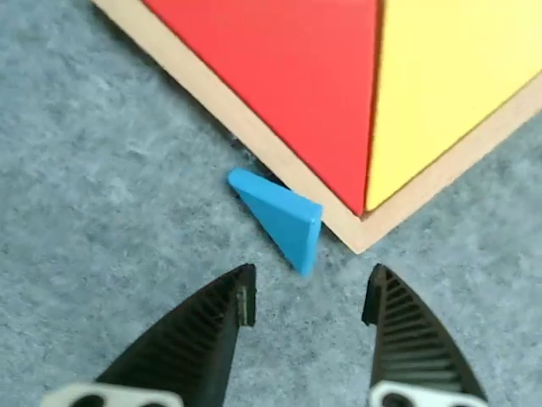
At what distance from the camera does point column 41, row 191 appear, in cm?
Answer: 13.9
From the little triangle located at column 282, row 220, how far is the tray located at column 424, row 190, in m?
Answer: 0.049
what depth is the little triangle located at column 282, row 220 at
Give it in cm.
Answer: 13.1
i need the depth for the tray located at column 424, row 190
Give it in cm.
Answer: 12.9
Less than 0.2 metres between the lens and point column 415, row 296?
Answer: yes
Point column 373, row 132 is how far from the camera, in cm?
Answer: 12.2
